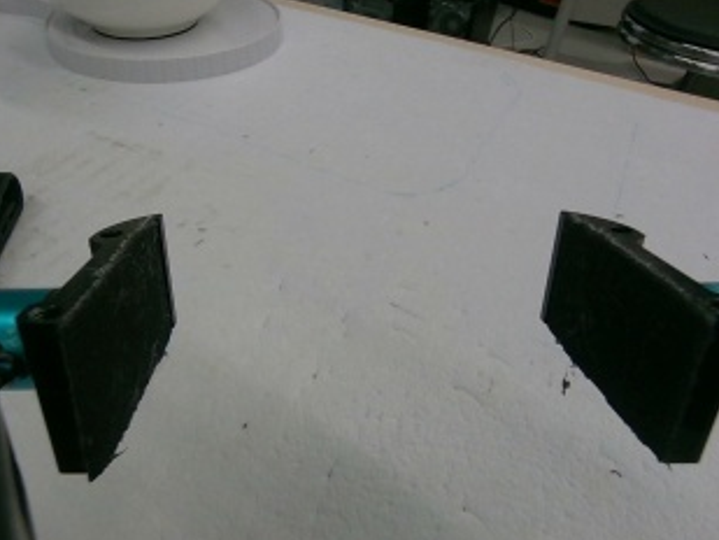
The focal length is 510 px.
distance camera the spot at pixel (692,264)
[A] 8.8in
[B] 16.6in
[A] 8.8in
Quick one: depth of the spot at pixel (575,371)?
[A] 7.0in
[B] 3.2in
[A] 7.0in
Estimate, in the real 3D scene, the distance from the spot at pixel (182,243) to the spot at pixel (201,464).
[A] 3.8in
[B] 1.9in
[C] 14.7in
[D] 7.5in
[A] 3.8in
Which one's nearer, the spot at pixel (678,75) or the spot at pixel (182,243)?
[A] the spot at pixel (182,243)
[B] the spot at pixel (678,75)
[A] the spot at pixel (182,243)
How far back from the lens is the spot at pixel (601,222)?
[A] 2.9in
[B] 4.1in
[B] 4.1in
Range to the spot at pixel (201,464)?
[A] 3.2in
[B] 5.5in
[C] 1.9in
[B] 5.5in
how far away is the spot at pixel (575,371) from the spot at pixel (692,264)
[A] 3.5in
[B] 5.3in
[A] 3.5in
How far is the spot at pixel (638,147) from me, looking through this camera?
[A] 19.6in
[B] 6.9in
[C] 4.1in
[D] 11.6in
[D] 11.6in
